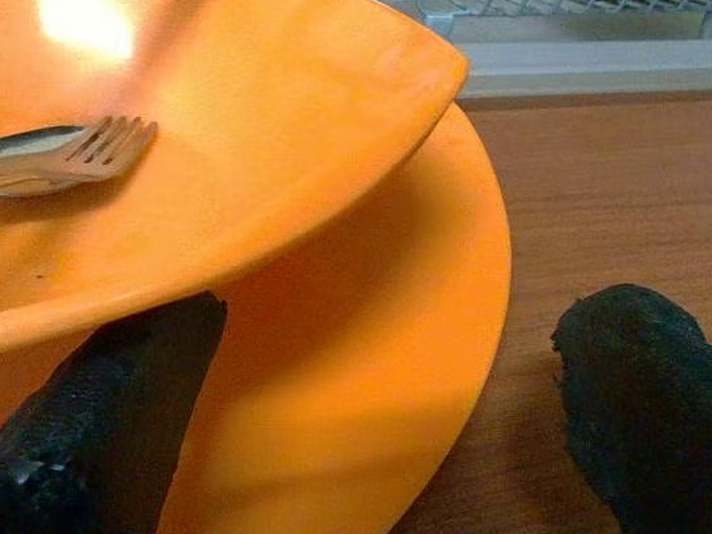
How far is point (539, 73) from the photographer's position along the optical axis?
254mm

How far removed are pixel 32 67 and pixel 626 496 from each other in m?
0.20

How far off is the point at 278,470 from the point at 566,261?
0.11m

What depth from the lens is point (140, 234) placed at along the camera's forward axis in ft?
0.46

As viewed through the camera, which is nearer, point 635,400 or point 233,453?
point 635,400

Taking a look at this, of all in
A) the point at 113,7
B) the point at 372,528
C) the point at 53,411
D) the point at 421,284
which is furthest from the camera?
the point at 113,7

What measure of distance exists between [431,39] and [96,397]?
0.10m

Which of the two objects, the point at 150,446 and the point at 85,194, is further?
the point at 85,194

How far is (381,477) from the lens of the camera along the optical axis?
98mm

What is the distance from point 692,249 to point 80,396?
184 mm

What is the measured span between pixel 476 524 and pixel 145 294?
7.5cm

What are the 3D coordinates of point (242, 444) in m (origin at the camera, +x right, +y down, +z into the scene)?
(-0.021, 0.033, 0.101)

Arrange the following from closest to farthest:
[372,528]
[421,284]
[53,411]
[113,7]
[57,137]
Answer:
[53,411], [372,528], [421,284], [57,137], [113,7]

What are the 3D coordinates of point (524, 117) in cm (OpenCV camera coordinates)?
(7.5, -6.7, 23.7)

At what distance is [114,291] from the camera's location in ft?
0.23

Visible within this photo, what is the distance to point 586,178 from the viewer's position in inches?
8.02

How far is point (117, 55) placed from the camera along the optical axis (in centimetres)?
18.2

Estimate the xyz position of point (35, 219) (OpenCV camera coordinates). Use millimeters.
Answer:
(-88, -13, 143)

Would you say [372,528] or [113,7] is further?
[113,7]

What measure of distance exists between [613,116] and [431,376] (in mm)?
194

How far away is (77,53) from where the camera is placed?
0.18 meters

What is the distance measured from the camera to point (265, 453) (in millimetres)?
100

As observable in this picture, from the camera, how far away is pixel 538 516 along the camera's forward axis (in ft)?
0.34
